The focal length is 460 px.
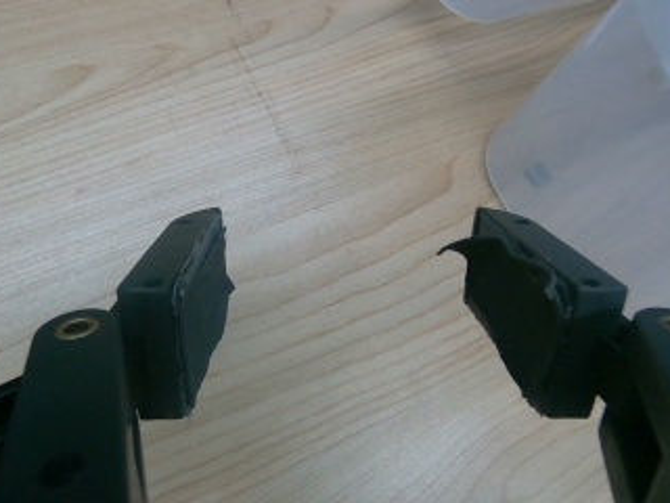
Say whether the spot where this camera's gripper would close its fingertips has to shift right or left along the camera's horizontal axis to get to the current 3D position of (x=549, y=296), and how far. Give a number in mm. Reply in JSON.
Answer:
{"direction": "right", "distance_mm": 33}

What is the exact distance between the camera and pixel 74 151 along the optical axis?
0.573 ft

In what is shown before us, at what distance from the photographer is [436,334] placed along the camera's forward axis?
18.5cm

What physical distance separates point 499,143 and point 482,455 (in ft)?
0.436

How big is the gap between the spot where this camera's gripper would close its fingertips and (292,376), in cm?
6.9

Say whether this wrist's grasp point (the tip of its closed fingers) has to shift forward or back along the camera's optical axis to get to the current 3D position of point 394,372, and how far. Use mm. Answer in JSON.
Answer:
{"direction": "forward", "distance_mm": 62}

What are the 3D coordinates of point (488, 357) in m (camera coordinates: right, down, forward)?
(0.062, 0.043, 0.187)

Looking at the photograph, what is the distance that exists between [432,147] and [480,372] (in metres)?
0.101

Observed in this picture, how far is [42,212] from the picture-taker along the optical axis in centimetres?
16.5

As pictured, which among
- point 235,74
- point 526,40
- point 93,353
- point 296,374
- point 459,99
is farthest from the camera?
point 526,40

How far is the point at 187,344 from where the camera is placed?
3.11 inches

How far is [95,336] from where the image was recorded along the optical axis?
69 millimetres

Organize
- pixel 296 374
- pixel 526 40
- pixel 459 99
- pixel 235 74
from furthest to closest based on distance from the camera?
pixel 526 40, pixel 459 99, pixel 235 74, pixel 296 374

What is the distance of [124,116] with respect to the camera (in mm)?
184

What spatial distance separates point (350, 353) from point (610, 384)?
0.107 metres

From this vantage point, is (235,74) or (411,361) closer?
(411,361)

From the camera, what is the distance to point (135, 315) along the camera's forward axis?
0.246 ft

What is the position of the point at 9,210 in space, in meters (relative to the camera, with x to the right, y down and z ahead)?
(-0.121, -0.015, 0.162)

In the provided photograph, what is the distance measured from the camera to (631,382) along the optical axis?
0.072 meters

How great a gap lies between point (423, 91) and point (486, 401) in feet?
0.471

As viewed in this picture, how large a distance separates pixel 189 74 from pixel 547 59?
186 millimetres

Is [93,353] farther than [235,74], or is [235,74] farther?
[235,74]

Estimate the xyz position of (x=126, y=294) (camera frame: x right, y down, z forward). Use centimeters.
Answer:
(-3.5, 0.7, 7.4)

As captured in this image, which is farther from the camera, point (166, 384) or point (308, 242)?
point (308, 242)

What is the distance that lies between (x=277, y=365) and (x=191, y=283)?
0.093m

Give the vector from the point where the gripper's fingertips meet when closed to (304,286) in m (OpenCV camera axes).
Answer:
(-0.016, 0.006, 0.065)

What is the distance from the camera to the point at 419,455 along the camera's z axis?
16.9 centimetres
